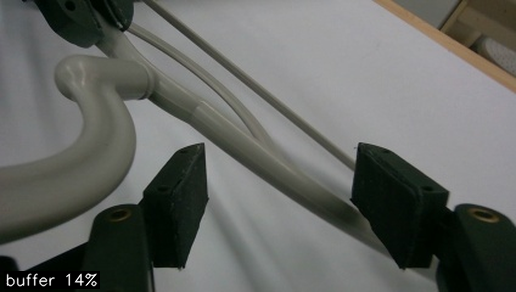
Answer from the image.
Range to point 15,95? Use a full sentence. The camera sees point 15,95 at a depth of 0.205 m.
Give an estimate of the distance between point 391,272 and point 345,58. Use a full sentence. Going straight from point 391,272 to point 345,58 covers 0.228 m.
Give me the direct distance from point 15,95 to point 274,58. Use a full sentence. Point 15,95 and point 274,58 are 0.229 m apart.
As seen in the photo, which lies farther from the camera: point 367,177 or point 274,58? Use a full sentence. Of point 367,177 and point 274,58, the more remote from the camera is point 274,58.
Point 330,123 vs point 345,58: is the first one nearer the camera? Yep.
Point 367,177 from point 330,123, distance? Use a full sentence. Between point 367,177 and point 330,123, the distance is 0.151 m.
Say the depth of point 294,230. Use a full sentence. From the viewpoint of this photo, point 294,230 is 0.173 m away.
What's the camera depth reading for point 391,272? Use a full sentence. The distance from the camera to point 391,272 is 0.165 m.
